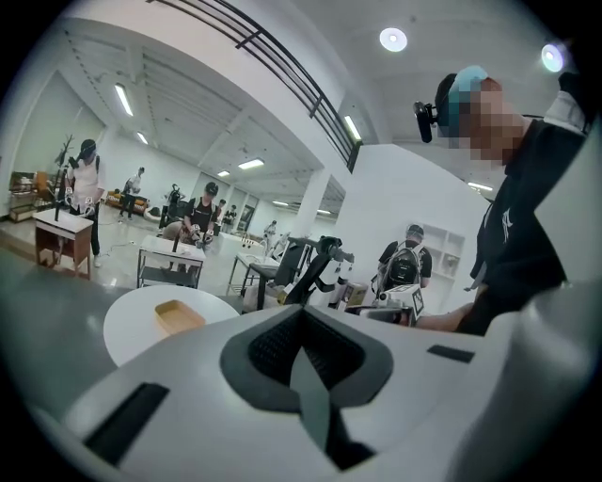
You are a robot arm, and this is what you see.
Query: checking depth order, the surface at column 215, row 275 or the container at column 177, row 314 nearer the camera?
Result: container at column 177, row 314
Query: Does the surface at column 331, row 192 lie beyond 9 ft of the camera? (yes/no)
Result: Yes
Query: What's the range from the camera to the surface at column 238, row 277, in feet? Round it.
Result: 9
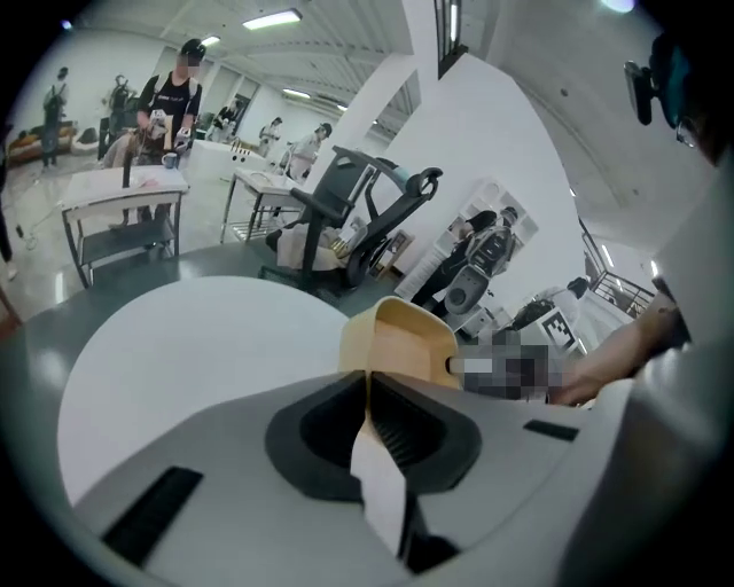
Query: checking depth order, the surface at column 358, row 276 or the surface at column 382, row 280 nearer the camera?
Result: surface at column 358, row 276
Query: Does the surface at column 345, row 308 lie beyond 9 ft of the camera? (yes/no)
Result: No
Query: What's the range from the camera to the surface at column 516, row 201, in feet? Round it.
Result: 5
